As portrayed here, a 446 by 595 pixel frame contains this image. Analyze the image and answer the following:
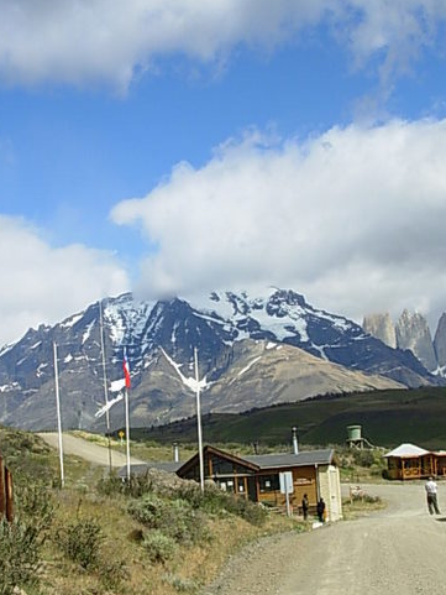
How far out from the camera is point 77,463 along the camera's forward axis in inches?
2587

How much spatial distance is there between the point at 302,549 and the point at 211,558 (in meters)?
2.41

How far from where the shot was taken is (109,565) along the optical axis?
16439 mm

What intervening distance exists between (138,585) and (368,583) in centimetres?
397

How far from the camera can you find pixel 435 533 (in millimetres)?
24255

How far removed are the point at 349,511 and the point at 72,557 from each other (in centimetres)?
4781

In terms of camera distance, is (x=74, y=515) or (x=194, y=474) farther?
(x=194, y=474)

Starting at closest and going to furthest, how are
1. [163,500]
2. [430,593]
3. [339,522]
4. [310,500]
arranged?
[430,593] < [163,500] < [339,522] < [310,500]

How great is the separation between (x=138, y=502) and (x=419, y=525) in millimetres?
9051

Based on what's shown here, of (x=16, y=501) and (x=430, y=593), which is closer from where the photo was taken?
(x=430, y=593)

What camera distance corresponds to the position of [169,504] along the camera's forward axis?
2674 centimetres

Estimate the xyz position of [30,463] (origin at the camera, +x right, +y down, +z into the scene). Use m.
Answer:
(-8.03, 6.90, 39.68)

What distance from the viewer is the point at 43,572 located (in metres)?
14.5

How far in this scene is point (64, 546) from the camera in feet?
54.1

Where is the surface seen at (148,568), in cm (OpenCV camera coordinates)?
(-148, 540, 1892)

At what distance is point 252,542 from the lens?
30887 millimetres

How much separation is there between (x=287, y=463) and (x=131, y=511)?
119 ft

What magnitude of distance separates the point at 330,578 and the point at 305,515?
33.8 m

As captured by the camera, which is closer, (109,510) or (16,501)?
(16,501)

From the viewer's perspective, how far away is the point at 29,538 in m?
14.0

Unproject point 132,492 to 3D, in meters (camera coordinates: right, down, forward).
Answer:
(-2.86, 6.20, 30.23)

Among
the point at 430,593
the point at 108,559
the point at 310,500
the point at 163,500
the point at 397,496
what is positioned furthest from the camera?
the point at 397,496

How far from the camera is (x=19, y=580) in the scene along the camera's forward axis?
12656 mm
